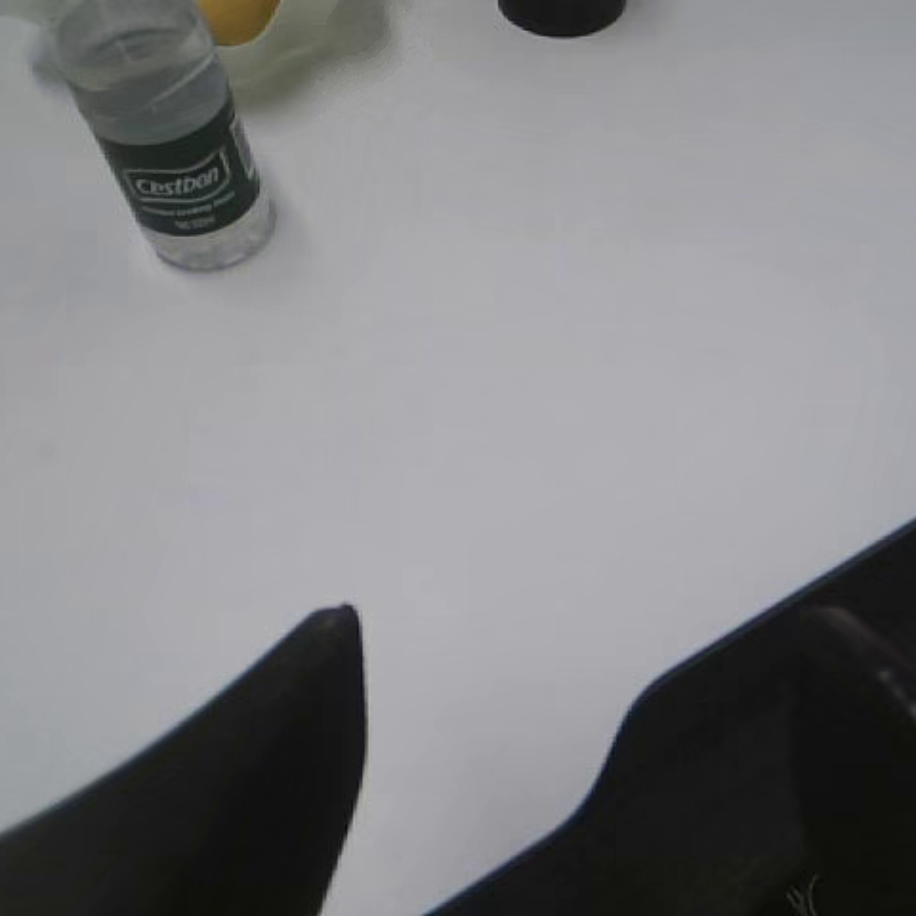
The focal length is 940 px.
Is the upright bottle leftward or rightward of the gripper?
left
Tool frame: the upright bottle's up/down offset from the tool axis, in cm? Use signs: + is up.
4.7
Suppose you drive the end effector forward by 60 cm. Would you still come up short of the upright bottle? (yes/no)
no
